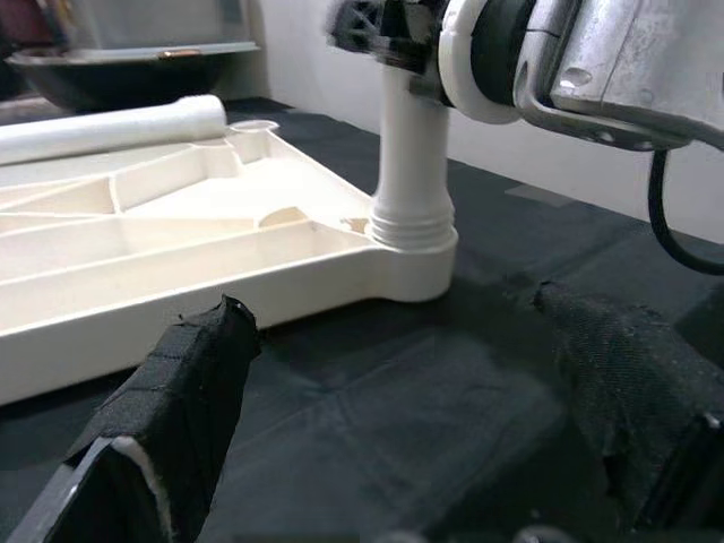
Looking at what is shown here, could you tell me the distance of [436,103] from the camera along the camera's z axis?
0.241 meters

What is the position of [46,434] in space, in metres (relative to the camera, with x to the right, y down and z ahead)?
(-0.138, 0.070, 0.195)

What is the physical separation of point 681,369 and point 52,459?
21.9 centimetres

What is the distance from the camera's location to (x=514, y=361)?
9.20 inches

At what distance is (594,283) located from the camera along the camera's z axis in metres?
0.306

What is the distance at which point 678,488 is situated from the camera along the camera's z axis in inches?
2.51

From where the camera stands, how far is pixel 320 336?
0.250m

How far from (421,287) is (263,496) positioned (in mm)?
152

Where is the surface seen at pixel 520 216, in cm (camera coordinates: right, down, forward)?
(13.4, -4.9, 40.6)

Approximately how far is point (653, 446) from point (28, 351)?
0.771 feet

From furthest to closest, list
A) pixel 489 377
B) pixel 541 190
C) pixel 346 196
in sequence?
pixel 541 190, pixel 346 196, pixel 489 377

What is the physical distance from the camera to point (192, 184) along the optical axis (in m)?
0.452

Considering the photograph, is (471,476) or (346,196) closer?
(471,476)

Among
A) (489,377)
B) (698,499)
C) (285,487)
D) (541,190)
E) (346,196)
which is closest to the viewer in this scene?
(698,499)

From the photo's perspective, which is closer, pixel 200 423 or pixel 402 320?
pixel 200 423

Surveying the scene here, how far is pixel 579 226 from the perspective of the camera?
1.281 ft

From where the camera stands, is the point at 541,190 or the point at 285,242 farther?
the point at 541,190

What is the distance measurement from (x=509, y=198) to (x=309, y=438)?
0.333 m

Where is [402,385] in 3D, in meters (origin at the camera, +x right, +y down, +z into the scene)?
(0.016, 0.053, 0.218)

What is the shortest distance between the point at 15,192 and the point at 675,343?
442 mm

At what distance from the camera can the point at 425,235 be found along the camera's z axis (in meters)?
0.273

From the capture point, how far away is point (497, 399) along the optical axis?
21.2cm
